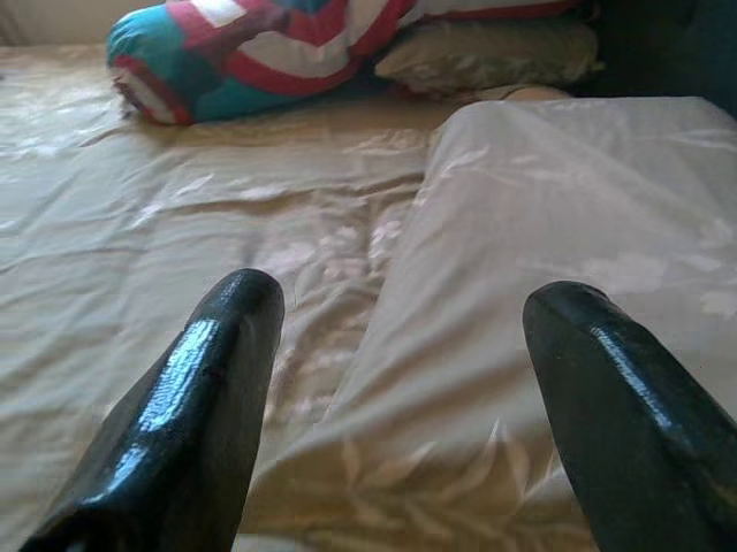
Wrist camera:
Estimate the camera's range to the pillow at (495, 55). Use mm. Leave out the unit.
812

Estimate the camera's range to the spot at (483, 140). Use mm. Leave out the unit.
559

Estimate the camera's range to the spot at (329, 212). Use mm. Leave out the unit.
623

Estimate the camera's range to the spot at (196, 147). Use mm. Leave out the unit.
761

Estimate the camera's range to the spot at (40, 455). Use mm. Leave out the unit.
356

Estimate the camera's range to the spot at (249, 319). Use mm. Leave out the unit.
82

